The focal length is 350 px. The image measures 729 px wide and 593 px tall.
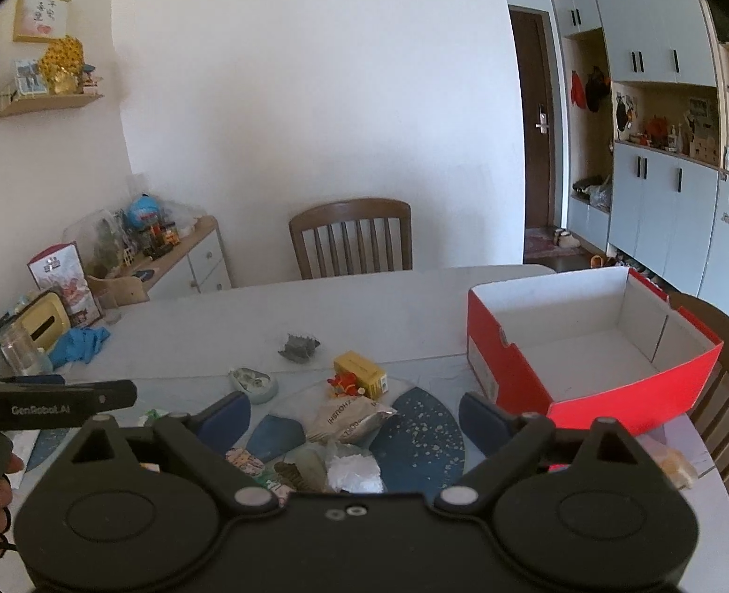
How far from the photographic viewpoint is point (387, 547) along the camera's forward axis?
0.043 m

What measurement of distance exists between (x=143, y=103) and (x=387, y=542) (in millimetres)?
1613

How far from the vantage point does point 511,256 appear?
1454 mm

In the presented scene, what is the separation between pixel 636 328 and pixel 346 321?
18.72 inches

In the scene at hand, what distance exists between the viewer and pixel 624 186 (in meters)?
1.882

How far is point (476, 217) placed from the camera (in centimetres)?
137.0

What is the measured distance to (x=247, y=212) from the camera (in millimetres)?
1329

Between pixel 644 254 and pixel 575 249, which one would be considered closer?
pixel 644 254

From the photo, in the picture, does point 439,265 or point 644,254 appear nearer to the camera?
point 439,265

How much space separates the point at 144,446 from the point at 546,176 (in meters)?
3.423

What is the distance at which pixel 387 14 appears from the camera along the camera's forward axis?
987 mm

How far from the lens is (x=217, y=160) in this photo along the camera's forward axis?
4.014ft

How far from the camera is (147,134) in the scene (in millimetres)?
1136

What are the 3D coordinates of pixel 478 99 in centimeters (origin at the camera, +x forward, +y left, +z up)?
(114.5, -43.8, 76.3)

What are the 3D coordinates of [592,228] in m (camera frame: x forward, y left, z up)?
(2.415, -1.881, 0.582)

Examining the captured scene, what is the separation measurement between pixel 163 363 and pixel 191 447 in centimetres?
56.6

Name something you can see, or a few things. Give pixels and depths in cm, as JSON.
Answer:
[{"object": "white wad", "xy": [353, 473], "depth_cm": 29.3}, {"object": "open red box", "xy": [595, 351], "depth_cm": 42.5}, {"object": "pale green oval case", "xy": [253, 384], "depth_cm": 44.6}, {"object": "yellow toy block", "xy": [360, 370], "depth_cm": 42.2}, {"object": "silver snack packet", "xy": [349, 419], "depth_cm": 32.6}]

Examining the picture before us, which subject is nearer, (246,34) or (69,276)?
(69,276)
